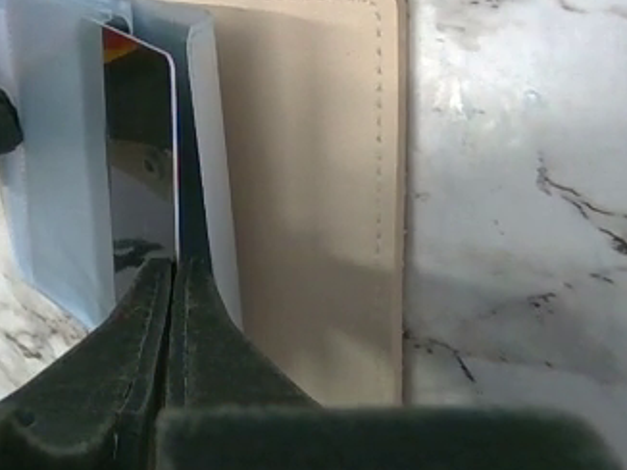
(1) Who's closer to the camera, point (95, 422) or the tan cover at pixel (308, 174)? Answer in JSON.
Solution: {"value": "point (95, 422)"}
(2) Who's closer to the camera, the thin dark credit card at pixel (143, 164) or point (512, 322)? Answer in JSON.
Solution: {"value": "point (512, 322)"}
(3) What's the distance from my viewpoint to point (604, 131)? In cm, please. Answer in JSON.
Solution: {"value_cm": 10.9}
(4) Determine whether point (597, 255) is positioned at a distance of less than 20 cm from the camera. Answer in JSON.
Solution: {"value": true}
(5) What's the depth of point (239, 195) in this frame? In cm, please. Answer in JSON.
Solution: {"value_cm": 16.4}
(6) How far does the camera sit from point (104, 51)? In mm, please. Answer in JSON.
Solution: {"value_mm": 159}
